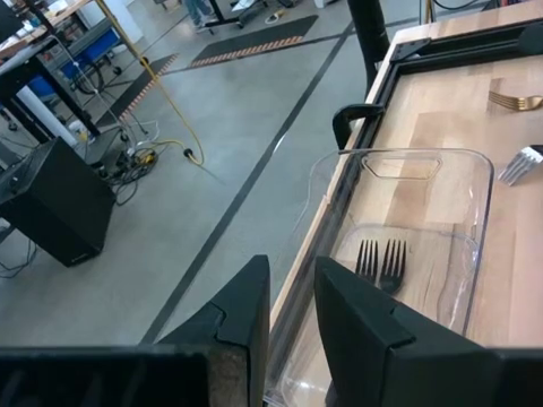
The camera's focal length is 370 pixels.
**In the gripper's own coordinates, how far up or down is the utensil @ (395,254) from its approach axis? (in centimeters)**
Move 12.6 cm down.

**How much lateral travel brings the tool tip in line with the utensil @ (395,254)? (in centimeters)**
Estimate: 13.4 cm to the right.

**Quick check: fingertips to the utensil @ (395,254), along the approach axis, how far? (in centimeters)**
The utensil @ (395,254): 25.3 cm.

